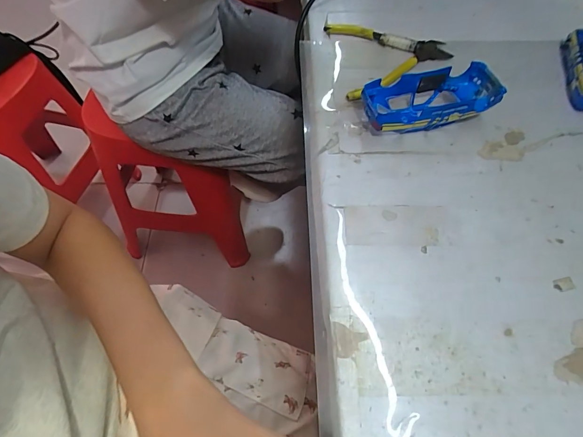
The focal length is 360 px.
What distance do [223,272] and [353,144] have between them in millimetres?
812

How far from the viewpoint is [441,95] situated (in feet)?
1.25

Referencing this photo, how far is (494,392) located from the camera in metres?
0.24

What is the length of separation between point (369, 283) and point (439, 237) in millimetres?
77

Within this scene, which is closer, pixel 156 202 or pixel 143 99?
pixel 143 99

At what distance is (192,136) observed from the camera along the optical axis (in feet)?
2.04

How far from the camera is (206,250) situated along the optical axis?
111.5 cm

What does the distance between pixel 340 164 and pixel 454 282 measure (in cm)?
14.5

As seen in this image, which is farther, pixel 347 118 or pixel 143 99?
pixel 143 99

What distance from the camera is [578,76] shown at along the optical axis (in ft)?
1.28

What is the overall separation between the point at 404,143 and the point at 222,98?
36.4 centimetres

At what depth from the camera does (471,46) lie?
44.6cm

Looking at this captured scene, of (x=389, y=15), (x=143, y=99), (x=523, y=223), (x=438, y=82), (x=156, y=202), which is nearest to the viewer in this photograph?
(x=523, y=223)

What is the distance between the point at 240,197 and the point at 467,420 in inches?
39.74

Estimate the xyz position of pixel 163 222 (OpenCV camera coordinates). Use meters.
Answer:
(-0.331, 0.012, 0.922)

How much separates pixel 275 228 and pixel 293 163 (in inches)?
21.20

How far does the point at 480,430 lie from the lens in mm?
226

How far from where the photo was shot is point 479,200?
0.32 meters

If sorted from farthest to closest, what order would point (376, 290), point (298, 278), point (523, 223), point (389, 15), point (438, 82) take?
point (298, 278)
point (389, 15)
point (438, 82)
point (523, 223)
point (376, 290)

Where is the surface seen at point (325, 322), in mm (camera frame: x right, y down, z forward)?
(25, 77, 264)

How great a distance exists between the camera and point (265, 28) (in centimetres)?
64.9

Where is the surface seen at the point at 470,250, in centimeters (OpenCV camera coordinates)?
(14.8, 2.7, 29.5)

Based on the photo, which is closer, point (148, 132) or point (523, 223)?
point (523, 223)
